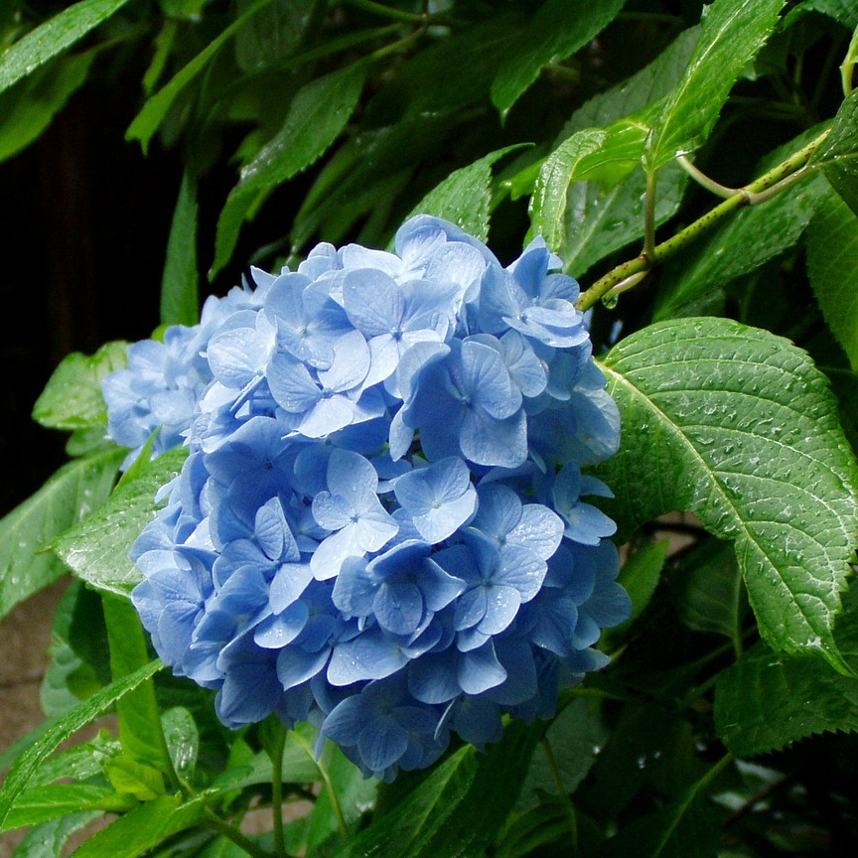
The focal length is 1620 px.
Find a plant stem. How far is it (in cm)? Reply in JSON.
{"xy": [705, 223], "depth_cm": 50.9}
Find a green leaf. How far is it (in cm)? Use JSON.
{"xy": [743, 463], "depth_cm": 45.1}
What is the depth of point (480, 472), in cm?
43.9
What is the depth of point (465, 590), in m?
0.431
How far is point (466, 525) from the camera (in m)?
0.430
